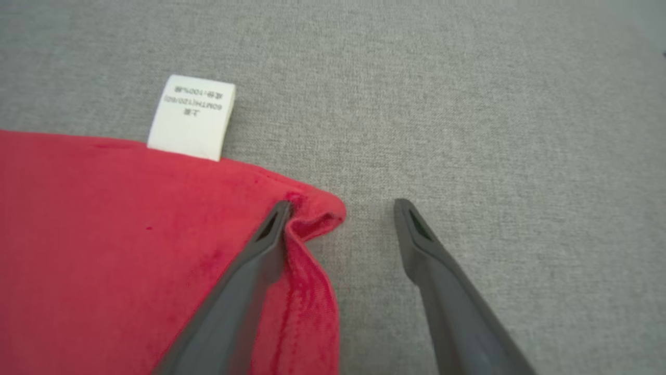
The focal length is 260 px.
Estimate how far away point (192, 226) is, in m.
0.093
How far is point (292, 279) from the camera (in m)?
0.089
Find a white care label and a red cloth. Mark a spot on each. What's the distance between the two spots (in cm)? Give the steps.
White care label: at (190, 121), depth ≈ 9.9 cm
Red cloth: at (130, 219), depth ≈ 9.1 cm
Gap across the image ≈ 4.1 cm
Depth gap = 9.9 - 9.1 = 0.8 cm
Straight-line distance = sqrt(gap across the image^2 + depth gap^2) = sqrt(4.1^2 + 0.8^2) = 4.2 cm
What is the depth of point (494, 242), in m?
0.109
